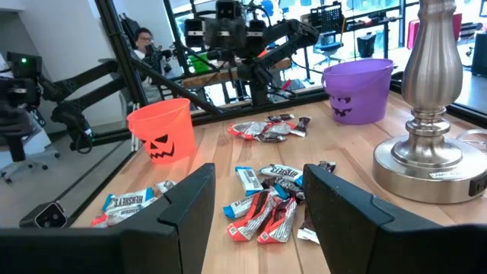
Relative to the gripper's fingertips, the candy located at (x=278, y=229) is positioned 3.1 centimetres right, 15.1 centimetres down and 14.0 centimetres forward.
